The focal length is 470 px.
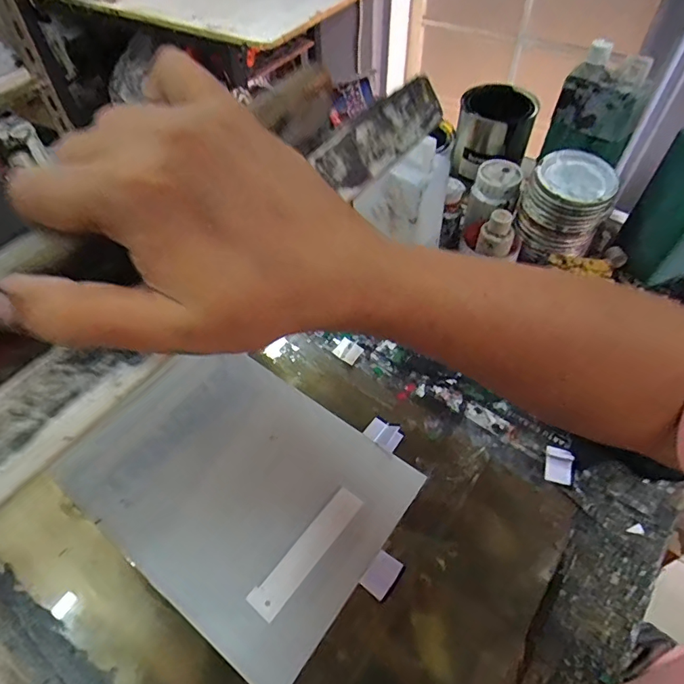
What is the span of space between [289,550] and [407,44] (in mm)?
2151

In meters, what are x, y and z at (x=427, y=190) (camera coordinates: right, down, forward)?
(0.090, -0.158, 0.492)

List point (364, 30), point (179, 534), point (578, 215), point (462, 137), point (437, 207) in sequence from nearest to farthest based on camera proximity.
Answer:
point (179, 534), point (437, 207), point (578, 215), point (462, 137), point (364, 30)

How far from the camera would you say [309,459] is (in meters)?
0.533

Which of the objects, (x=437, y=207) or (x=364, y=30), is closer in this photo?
(x=437, y=207)

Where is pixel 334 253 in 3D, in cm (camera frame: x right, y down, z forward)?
(-0.3, -3.7, 19.8)

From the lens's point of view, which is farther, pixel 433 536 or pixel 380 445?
pixel 433 536

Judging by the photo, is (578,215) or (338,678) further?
(578,215)

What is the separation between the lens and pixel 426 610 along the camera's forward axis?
56.3 centimetres

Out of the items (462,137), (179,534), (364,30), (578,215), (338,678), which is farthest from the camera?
(364,30)

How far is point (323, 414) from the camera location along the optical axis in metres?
0.559

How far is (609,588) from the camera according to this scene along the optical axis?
0.450 metres

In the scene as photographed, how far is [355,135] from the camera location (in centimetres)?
25.2

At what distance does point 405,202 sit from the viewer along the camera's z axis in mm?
505

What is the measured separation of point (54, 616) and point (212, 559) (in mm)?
151

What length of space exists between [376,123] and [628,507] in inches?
18.49

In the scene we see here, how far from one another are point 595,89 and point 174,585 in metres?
0.730

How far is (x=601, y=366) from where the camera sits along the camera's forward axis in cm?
25.3

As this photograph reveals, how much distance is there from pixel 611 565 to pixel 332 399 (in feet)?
1.091

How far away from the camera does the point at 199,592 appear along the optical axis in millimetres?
450

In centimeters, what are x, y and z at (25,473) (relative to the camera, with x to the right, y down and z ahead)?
(-11.1, 4.6, 16.4)

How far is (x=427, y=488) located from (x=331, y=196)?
0.398 m

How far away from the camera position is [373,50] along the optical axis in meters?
1.965
